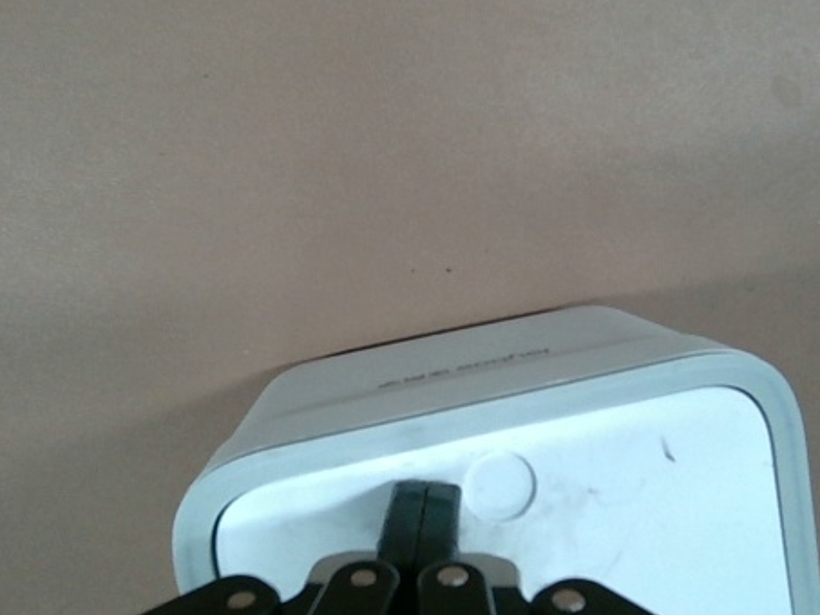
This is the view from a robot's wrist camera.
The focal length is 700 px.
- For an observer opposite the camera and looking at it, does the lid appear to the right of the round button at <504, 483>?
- no
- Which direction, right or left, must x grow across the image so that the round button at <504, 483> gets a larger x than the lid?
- left
